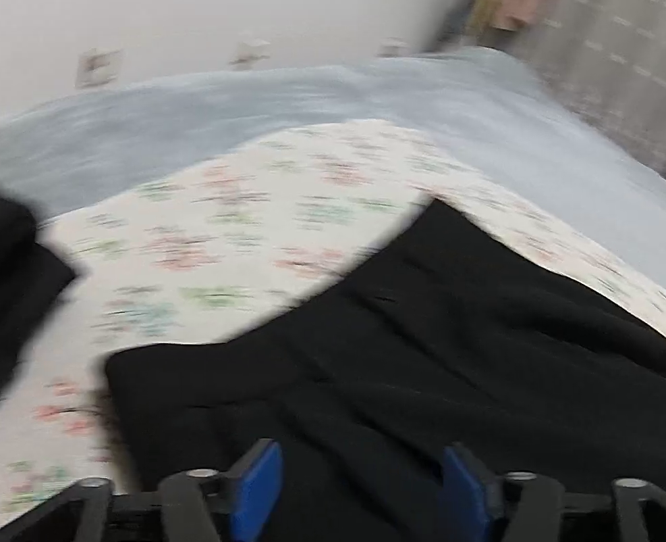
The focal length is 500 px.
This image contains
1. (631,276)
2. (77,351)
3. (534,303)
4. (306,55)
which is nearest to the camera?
(77,351)

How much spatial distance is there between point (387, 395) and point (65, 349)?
0.568ft

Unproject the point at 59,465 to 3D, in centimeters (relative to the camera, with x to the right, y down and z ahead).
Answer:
(-12.3, 8.1, 18.8)

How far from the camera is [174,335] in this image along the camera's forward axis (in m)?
0.267

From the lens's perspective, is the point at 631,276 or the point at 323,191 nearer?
the point at 323,191

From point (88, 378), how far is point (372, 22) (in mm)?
1807

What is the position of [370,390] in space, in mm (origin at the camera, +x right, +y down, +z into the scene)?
(19, 62, 258)

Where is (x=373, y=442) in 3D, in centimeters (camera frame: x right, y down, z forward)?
(1.9, 8.2, 23.1)

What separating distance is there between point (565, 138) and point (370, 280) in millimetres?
776

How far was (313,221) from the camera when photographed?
0.395m

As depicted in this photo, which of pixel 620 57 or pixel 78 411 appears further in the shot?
pixel 620 57

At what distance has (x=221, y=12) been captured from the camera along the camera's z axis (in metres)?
1.205

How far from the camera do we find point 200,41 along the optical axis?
121.4cm

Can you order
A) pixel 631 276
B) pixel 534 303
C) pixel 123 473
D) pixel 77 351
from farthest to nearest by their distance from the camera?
1. pixel 631 276
2. pixel 534 303
3. pixel 77 351
4. pixel 123 473

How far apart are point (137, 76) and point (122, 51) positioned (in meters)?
0.087

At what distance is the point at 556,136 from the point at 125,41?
38.09 inches

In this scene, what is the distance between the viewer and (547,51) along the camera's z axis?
192.2 centimetres

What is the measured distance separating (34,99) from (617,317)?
3.699ft

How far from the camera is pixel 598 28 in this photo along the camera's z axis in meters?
1.749

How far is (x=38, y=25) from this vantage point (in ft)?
2.705

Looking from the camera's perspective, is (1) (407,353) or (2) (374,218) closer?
(1) (407,353)

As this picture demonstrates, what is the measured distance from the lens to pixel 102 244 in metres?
0.306

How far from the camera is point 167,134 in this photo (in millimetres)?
433
